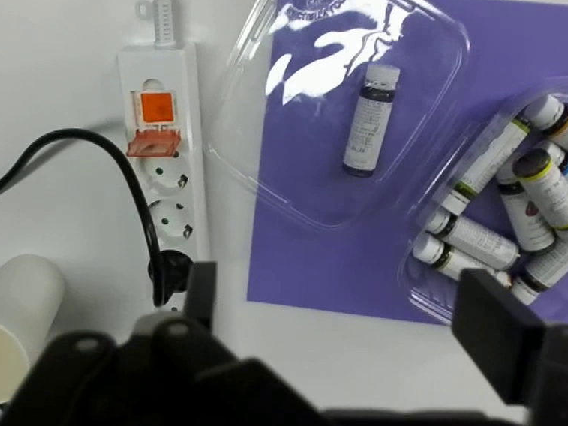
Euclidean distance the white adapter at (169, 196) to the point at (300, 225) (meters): 0.112
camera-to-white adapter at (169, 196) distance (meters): 0.415
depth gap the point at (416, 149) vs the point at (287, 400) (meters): 0.337
